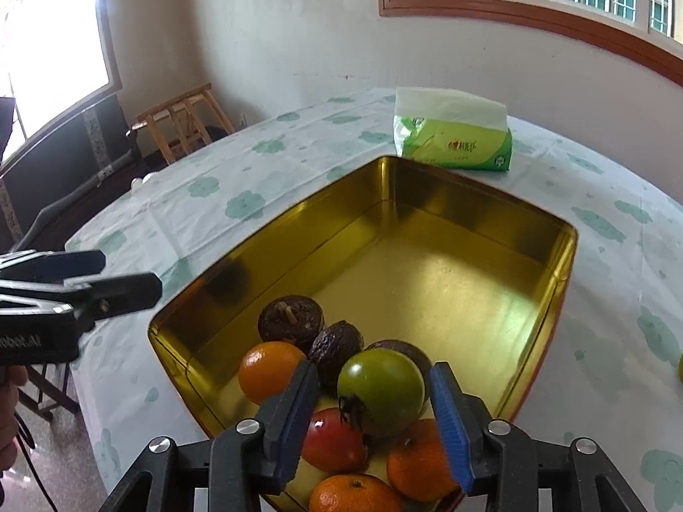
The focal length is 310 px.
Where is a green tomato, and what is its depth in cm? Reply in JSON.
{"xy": [380, 384], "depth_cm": 11.0}
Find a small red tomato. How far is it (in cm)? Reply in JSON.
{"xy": [335, 447], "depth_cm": 12.1}
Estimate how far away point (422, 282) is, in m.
0.215
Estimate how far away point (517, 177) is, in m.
0.322
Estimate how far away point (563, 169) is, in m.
0.344
